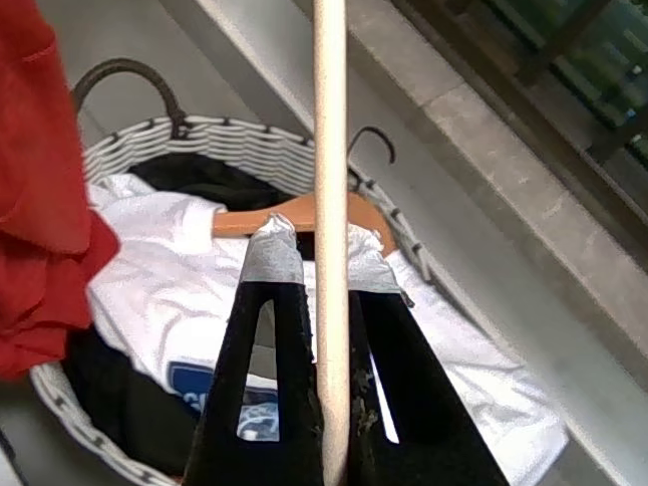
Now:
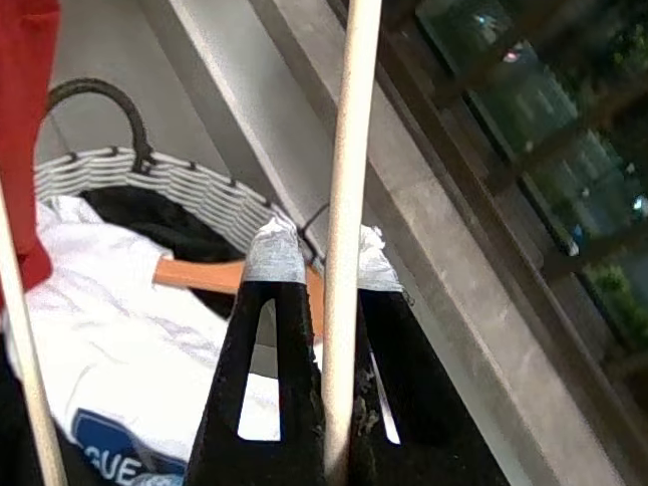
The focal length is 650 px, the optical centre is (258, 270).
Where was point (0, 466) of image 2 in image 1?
[112, 424]
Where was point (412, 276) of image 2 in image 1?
[460, 185]
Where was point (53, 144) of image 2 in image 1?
[93, 130]
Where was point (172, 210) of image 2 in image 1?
[215, 167]
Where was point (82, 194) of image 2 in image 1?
[130, 169]
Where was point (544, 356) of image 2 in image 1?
[608, 236]
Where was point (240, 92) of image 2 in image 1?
[256, 43]
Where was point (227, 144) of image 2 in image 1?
[253, 95]
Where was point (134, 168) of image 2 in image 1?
[173, 135]
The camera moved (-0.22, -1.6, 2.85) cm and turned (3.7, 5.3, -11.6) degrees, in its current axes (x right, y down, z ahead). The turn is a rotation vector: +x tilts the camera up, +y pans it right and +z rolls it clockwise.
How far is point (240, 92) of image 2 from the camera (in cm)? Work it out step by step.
Match in image 1: (256, 43)
Lens distortion: small
With the camera's turn undone = (256, 43) rotated by (-3.7, -5.3, 11.6) degrees = (237, 87)
Disparity in y = 87 - 92 = -5 px, too small to triangulate
Depth by eye ≈ 101.0 cm
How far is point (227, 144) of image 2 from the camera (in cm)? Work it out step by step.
Match in image 1: (253, 95)
Lens distortion: small
With the camera's turn undone = (253, 95) rotated by (-3.7, -5.3, 11.6) degrees = (224, 135)
Disparity in y = 135 - 144 = -9 px, too small to triangulate
Depth by eye ≈ 107.4 cm
